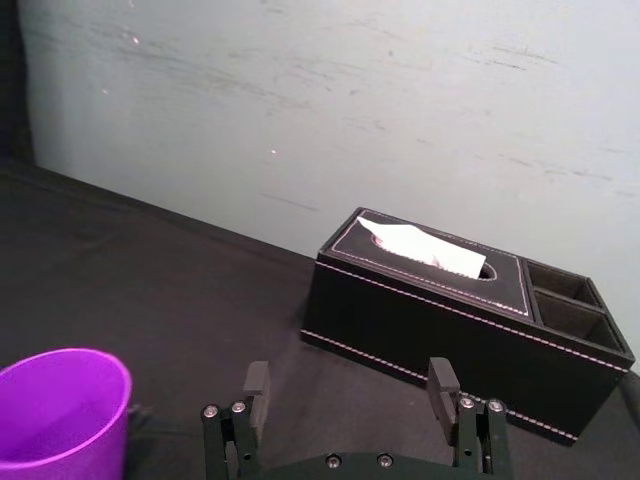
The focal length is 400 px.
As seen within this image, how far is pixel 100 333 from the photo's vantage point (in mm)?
327

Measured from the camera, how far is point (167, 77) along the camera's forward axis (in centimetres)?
76.5

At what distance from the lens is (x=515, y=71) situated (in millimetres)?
575

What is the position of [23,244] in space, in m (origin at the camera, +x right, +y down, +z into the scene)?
(-0.321, -0.002, 0.416)

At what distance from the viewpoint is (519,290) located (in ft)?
1.08

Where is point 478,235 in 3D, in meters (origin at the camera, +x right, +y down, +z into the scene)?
(0.269, -0.019, 0.683)

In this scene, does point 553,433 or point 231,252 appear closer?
point 553,433

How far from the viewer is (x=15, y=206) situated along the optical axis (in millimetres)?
482

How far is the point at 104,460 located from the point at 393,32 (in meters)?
0.64

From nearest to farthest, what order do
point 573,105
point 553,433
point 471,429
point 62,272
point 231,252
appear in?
point 471,429
point 553,433
point 62,272
point 231,252
point 573,105

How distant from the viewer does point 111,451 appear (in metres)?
0.18

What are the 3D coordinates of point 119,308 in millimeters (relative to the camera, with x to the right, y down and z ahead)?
(-187, 57, 359)

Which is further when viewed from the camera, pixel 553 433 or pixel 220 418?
pixel 553 433

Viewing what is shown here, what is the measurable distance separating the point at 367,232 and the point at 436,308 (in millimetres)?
101

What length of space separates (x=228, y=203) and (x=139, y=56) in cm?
33.2

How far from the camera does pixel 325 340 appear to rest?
35.7 centimetres

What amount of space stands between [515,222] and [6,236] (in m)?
0.70

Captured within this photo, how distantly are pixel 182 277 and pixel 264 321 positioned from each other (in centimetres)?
10.8

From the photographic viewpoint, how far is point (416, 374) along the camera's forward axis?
1.110 feet

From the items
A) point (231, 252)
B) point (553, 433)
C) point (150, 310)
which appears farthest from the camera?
point (231, 252)

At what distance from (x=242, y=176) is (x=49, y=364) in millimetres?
628

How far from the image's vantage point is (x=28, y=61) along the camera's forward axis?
2.826ft
